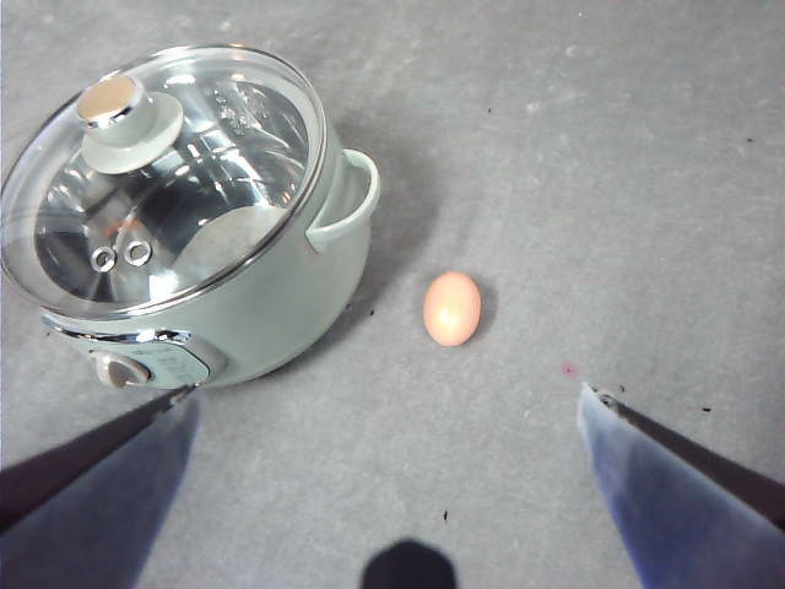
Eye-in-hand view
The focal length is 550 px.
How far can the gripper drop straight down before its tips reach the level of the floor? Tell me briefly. The tips are 26.6 centimetres up.
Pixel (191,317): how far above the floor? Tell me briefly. Its height is 11.5 centimetres.
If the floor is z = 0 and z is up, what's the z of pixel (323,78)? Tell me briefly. It's 0.0 centimetres up.
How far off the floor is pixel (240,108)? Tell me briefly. It's 11.3 centimetres up.
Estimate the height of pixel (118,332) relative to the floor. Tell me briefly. Its height is 11.7 centimetres.
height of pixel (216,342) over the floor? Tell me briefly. Its height is 8.6 centimetres.
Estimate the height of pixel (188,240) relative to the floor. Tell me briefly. It's 2.6 centimetres up.
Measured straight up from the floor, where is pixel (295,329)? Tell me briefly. Its height is 5.2 centimetres.
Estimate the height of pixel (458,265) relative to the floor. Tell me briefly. It's 0.0 centimetres up.
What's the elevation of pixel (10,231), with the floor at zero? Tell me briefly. Its height is 12.8 centimetres.
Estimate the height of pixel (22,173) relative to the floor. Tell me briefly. Its height is 13.2 centimetres.
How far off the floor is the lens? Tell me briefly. The camera is at 38.6 centimetres.
